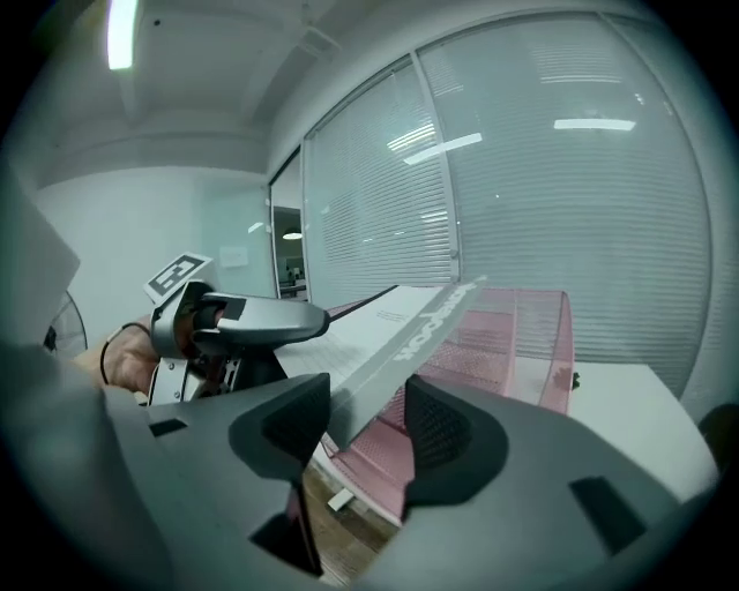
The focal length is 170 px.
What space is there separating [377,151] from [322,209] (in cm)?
52.0

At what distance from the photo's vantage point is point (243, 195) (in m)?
1.539

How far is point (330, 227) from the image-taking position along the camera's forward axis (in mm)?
1062

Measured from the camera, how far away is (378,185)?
78.0cm

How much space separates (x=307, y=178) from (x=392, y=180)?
829 mm

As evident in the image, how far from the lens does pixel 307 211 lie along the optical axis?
1.219 m

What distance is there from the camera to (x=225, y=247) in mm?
1460

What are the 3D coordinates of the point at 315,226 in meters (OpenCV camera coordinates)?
(-0.393, -0.468, 1.171)

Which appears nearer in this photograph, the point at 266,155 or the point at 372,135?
the point at 372,135

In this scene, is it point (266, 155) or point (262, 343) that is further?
point (266, 155)

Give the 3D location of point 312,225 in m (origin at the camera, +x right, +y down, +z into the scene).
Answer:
(-0.430, -0.491, 1.201)

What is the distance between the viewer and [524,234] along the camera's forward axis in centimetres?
43.5

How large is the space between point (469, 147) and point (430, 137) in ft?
0.587

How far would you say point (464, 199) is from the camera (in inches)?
21.42

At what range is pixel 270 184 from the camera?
5.595 feet

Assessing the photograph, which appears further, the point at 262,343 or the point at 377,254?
the point at 377,254

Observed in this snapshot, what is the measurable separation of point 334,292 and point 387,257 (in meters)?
0.482
